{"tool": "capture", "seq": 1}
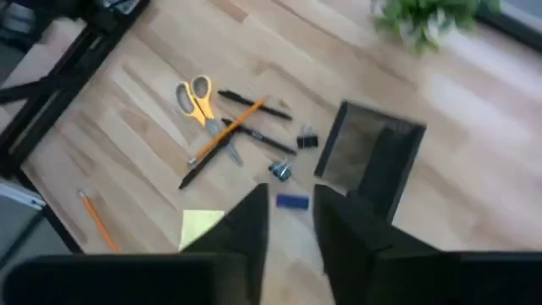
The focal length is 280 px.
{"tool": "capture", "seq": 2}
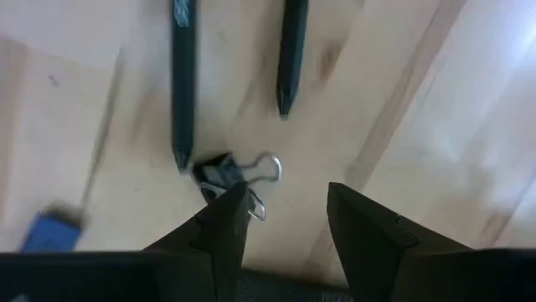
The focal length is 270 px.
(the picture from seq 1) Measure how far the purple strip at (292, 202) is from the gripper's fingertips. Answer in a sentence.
It measures 33.0 cm.
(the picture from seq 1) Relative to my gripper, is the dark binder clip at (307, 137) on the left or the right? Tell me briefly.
Right for the dark binder clip at (307, 137).
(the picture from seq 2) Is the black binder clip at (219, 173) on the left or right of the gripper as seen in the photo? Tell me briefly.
Left for the black binder clip at (219, 173).
